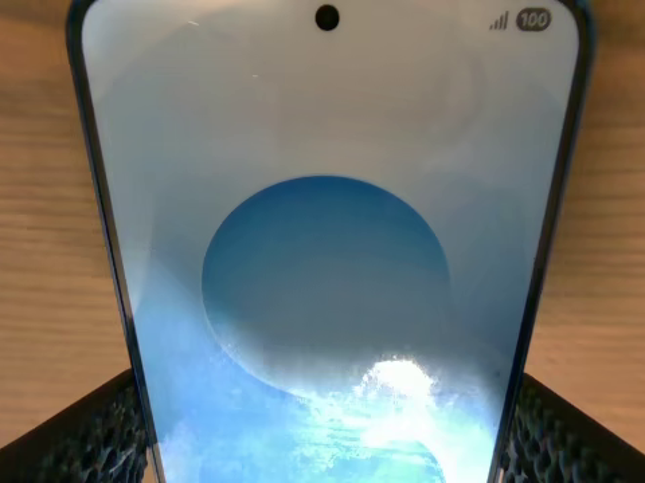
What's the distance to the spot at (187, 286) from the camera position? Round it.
8 cm
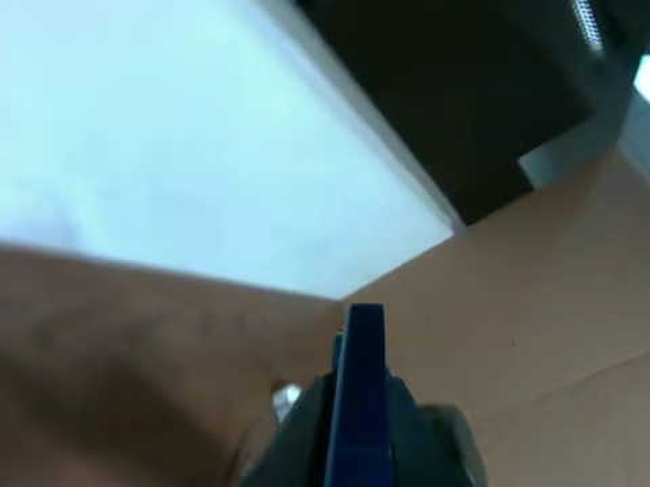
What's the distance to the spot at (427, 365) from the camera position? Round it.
102 cm
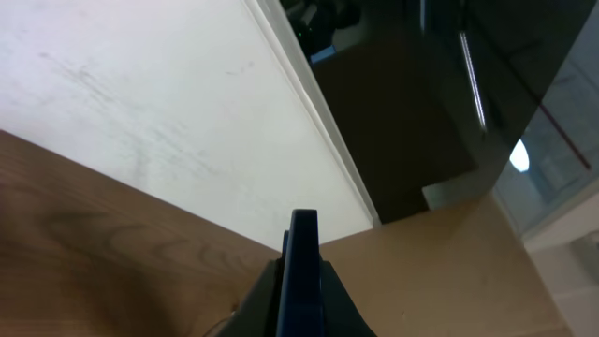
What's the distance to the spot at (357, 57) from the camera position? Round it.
48 cm
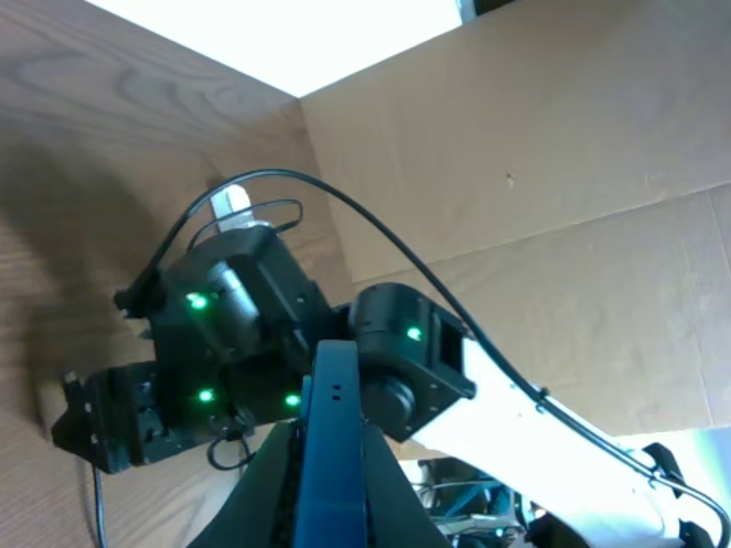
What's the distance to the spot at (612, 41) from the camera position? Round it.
83 cm
